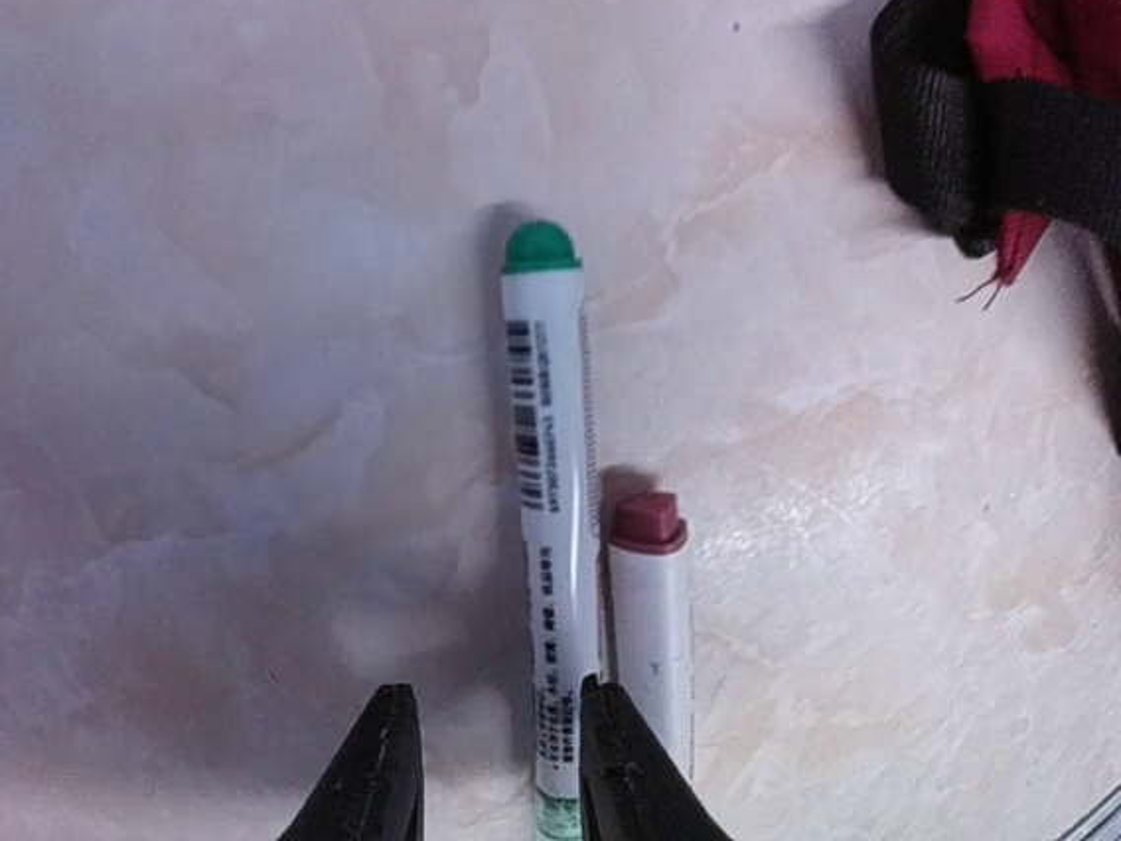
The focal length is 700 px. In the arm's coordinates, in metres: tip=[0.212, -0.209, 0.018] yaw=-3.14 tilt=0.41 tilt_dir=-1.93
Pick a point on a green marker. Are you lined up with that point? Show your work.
Green marker: pixel (547, 526)
Going straight down, the gripper lands at: (485, 667)
Gap right in the picture ≈ 0.009 m
Gap up in the picture ≈ 0.027 m
Picture right, in the arm's axes = (cos(yaw), sin(yaw)) = (cos(-3.14), sin(-3.14)) = (-1.000, -0.002)
Picture up, in the arm's axes = (-sin(yaw), cos(yaw)) = (0.002, -1.000)
Move = gap right · picture right + gap up · picture up = 0.009 · (-1.000, -0.002) + 0.027 · (0.002, -1.000) = (-0.009, -0.027) m
Goal = tip + move = (0.212, -0.209) + (-0.009, -0.027) = (0.203, -0.236) m
Distance to move = √((-0.009)² + (-0.027)²) = 0.028 m
Lined up (within 0.02 m)? 0.028 ≥ 0.02, so no
